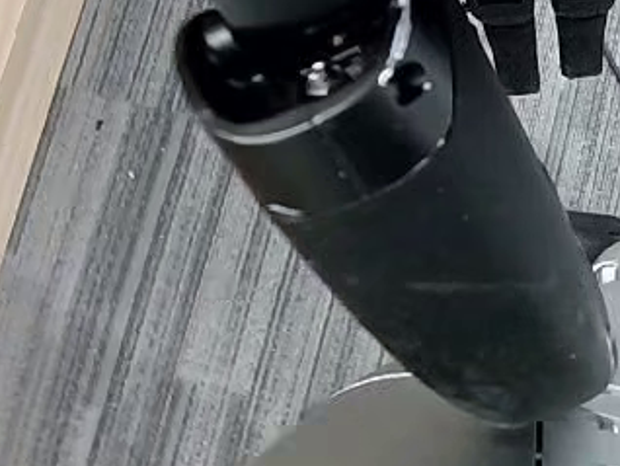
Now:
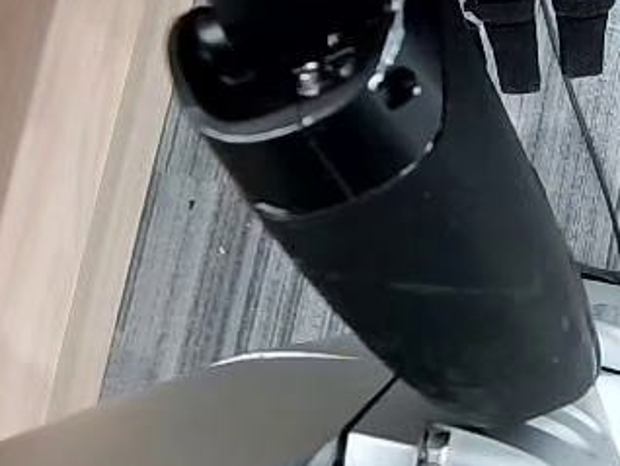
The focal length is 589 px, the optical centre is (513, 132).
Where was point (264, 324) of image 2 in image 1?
[175, 253]
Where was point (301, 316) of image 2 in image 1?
[216, 246]
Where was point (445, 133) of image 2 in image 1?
on the gripper
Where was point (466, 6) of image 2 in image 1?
on the gripper
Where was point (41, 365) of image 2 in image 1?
out of view
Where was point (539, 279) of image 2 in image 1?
on the gripper
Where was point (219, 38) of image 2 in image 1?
on the gripper
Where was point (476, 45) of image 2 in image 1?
on the gripper
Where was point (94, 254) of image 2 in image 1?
out of view
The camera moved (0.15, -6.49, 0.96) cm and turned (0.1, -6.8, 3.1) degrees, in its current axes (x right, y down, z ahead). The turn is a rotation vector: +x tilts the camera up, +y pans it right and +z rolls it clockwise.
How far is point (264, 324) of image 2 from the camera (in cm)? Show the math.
In image 1: (175, 253)
Lens distortion: small
Corrected for the turn = (175, 253) rotated by (-0.1, 6.8, -3.1) degrees = (269, 262)
Disparity in y = 262 - 324 = -62 px
Pixels from centre = 262 - 132 = 130 px
Depth = (focal length × move down - pixels from centre × move ahead) / disparity = (589 × (-6.49) - 130 × 0.96) / (-62) = (-3822.61 - 124.8) / (-62) = -3947.41 / (-62) = 63.7 cm
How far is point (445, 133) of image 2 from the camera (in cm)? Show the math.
In image 1: it moves with the camera, so can't triangulate
Estimated depth ≈ 7.0 cm
